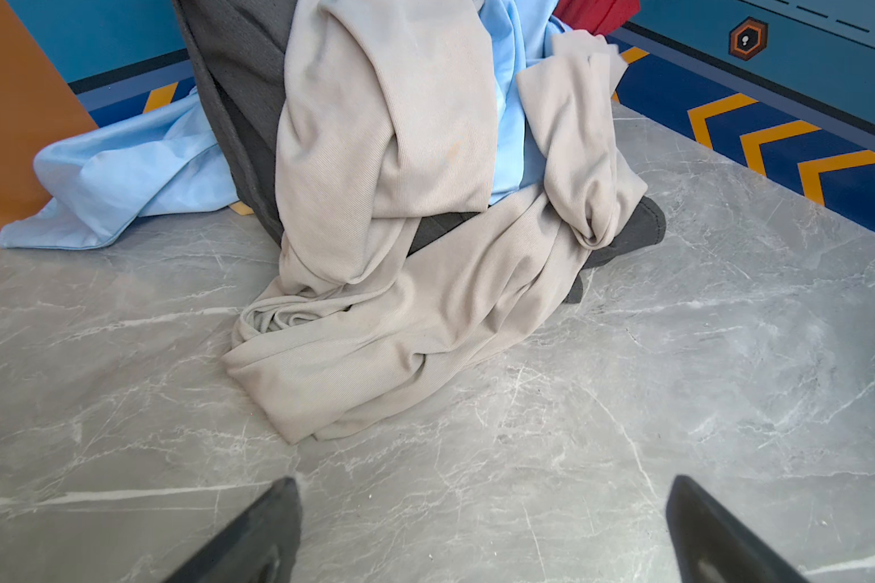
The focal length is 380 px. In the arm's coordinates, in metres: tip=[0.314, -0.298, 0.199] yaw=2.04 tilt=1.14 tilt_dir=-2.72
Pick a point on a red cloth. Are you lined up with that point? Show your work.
Red cloth: pixel (599, 0)
Where the gripper would land if it went straight down: (455, 565)
Offset right in the picture ≈ 0.113 m
Offset up in the picture ≈ 0.401 m
Picture right, in the arm's axes = (cos(yaw), sin(yaw)) = (cos(2.04), sin(2.04)) = (-0.452, 0.892)
Picture up, in the arm's axes = (-sin(yaw), cos(yaw)) = (-0.892, -0.452)
Move = offset right · picture right + offset up · picture up = 0.113 · (-0.452, 0.892) + 0.401 · (-0.892, -0.452) = (-0.409, -0.080) m
Goal = tip + move = (0.314, -0.298) + (-0.409, -0.080) = (-0.095, -0.378) m
Length of the move = √((-0.409)² + (-0.080)²) = 0.417 m
Lined up (within 0.02 m)? 0.417 ≥ 0.02, so no
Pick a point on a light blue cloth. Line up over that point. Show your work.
Light blue cloth: pixel (145, 165)
Where the gripper would land if it went straight down: (455, 565)
Offset right in the picture ≈ -0.263 m
Offset up in the picture ≈ 0.244 m
Picture right, in the arm's axes = (cos(yaw), sin(yaw)) = (cos(2.04), sin(2.04)) = (-0.452, 0.892)
Picture up, in the arm's axes = (-sin(yaw), cos(yaw)) = (-0.892, -0.452)
Move = offset right · picture right + offset up · picture up = -0.263 · (-0.452, 0.892) + 0.244 · (-0.892, -0.452) = (-0.099, -0.345) m
Goal = tip + move = (0.314, -0.298) + (-0.099, -0.345) = (0.215, -0.643) m
Length of the move = √((-0.099)² + (-0.345)²) = 0.359 m
Lined up before the move (within 0.02 m)? 0.359 ≥ 0.02, so no
